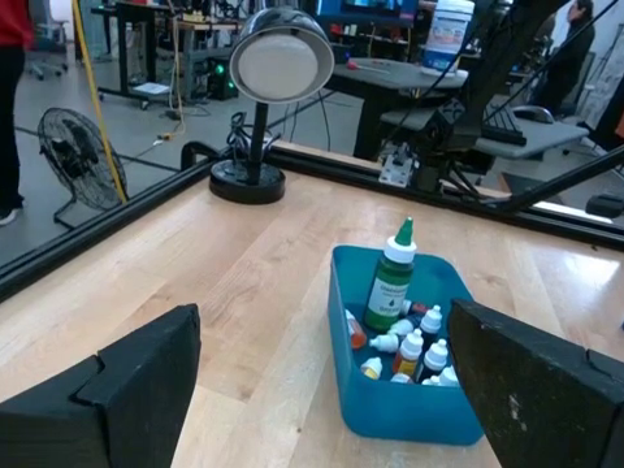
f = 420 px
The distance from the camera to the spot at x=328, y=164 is 84.3 cm.
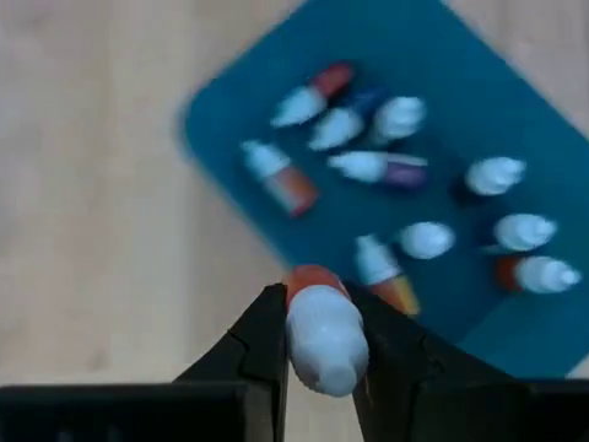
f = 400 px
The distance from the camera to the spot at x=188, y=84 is 24.0 cm.
